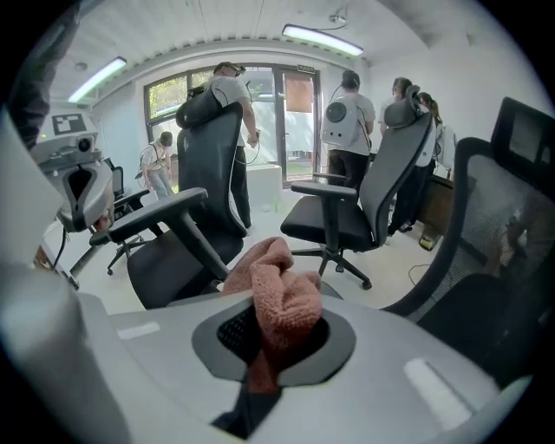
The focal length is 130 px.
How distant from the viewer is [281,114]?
2231mm

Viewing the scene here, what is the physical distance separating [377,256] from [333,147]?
1.13 metres

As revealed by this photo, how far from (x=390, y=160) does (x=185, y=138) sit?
1044 mm

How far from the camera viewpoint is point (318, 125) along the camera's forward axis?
242.1cm

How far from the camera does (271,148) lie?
2.54 meters

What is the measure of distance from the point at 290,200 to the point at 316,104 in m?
2.24

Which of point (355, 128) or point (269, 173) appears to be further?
point (269, 173)

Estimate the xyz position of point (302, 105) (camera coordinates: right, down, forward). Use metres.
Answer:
(0.518, -2.451, 2.206)

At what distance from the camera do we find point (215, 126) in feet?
1.51

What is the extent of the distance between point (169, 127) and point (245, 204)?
2.45 metres

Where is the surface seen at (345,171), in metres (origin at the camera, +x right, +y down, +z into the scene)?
(0.712, -0.528, 1.237)

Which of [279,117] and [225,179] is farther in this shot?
[279,117]

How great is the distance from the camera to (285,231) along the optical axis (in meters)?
0.67

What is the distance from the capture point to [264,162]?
103.62 inches

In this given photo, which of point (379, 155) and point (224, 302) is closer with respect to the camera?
point (224, 302)

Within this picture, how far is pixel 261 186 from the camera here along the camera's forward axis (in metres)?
1.88

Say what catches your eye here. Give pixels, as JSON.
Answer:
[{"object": "cloth", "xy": [279, 299]}]

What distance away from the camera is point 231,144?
0.45 meters
